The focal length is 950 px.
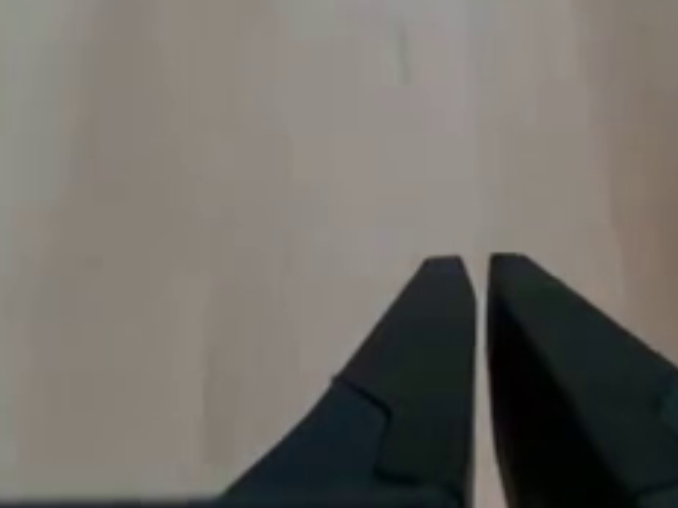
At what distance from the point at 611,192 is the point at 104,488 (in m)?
0.20

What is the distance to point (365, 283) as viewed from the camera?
30.9 centimetres

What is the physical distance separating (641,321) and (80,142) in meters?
0.20

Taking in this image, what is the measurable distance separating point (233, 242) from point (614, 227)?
0.13 meters

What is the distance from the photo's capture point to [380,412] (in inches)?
2.79

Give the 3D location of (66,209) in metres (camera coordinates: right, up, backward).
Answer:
(-0.085, 0.014, -0.304)

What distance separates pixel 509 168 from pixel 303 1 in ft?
0.34

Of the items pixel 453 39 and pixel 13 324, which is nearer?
pixel 13 324

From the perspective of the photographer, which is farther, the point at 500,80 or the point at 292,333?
the point at 500,80

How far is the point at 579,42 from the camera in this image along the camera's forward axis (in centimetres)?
37.4

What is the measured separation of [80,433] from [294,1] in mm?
178

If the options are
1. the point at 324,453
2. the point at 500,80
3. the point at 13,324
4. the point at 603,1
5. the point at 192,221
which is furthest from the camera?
the point at 603,1

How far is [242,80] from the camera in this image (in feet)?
1.11

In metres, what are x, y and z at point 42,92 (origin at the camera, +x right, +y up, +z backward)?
(-0.100, 0.055, -0.322)

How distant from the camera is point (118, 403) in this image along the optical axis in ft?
0.91

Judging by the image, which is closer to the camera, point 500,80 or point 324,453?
point 324,453

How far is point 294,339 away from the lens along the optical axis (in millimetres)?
296

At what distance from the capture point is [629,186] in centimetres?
34.5

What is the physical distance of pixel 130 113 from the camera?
0.32m

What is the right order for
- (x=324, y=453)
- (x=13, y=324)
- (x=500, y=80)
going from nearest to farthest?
(x=324, y=453), (x=13, y=324), (x=500, y=80)

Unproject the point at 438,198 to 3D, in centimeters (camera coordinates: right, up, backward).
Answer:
(3.5, 2.0, -32.8)

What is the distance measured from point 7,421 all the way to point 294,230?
10.3cm

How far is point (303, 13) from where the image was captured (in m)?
0.36
